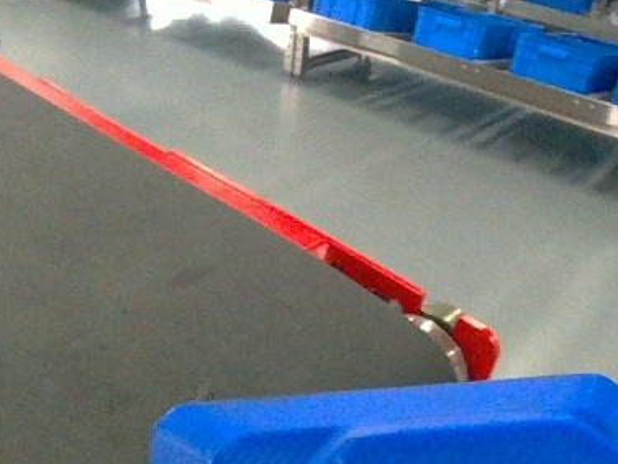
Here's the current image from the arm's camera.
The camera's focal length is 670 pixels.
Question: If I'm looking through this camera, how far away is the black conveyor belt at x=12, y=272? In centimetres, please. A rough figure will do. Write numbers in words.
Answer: fifty centimetres

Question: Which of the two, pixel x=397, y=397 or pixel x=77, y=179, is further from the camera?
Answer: pixel x=77, y=179

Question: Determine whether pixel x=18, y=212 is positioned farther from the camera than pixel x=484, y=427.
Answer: yes

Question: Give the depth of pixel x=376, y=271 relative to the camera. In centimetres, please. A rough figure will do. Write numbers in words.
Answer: fifty-six centimetres

